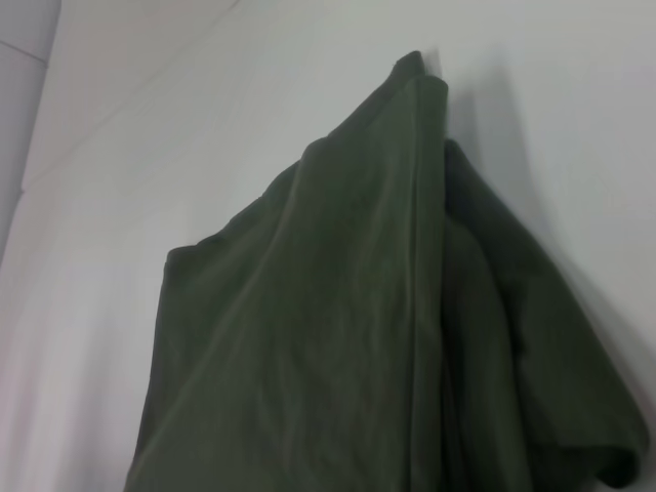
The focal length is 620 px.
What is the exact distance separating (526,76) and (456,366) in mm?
133

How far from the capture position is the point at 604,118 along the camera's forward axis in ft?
0.807

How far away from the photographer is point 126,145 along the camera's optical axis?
63.9cm

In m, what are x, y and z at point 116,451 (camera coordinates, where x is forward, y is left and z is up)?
(0.468, 0.162, -0.151)

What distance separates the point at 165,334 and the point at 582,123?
313 mm

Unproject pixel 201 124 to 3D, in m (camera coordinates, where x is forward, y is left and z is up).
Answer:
(0.518, 0.110, 0.104)

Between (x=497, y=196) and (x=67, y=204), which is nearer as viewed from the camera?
(x=497, y=196)

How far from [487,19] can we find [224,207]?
0.736 feet

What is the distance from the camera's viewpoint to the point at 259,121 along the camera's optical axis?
44.6 cm

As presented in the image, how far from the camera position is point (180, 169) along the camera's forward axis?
523mm

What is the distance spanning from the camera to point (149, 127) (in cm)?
60.7

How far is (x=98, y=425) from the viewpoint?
1.649ft

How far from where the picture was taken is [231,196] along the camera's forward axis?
17.52 inches

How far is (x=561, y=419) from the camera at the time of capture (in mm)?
214

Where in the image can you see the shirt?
(338, 338)

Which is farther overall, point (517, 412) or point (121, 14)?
point (121, 14)

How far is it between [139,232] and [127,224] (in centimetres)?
3.3

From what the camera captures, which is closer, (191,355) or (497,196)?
(497,196)
